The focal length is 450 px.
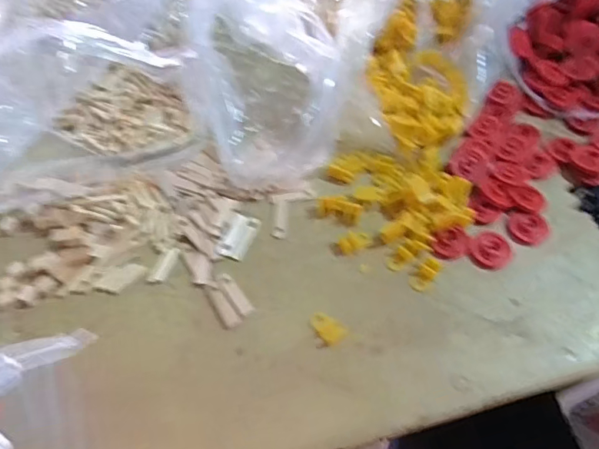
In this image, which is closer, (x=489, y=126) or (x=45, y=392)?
(x=45, y=392)

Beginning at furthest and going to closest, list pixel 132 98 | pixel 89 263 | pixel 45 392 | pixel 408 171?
pixel 132 98 → pixel 408 171 → pixel 89 263 → pixel 45 392

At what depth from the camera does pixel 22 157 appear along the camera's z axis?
394mm

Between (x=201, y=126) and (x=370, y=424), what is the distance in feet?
0.934

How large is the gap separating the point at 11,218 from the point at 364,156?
0.303 meters

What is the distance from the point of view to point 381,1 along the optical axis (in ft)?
1.326

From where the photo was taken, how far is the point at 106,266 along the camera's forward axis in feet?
1.140

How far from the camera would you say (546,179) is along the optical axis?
1.303 feet

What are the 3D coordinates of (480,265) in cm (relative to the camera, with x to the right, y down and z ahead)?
(14.3, 3.3, 35.5)

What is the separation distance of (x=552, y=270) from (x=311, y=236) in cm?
19.3

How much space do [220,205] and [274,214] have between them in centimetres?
4.5

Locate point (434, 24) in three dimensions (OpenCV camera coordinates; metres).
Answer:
(0.147, -0.219, 0.490)

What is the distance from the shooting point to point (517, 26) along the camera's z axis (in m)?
0.471

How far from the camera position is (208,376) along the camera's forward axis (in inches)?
12.14

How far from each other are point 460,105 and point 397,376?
0.840 ft

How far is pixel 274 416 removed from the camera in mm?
293

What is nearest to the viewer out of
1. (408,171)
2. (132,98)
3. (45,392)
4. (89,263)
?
(45,392)

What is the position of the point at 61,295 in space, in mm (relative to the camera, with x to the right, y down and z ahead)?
(-179, 53, 337)

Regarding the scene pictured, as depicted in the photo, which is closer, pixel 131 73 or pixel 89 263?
pixel 89 263

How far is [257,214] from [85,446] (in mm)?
203

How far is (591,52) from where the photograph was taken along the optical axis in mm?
453

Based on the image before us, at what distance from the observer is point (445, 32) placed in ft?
1.605

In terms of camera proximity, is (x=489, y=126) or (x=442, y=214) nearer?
(x=442, y=214)
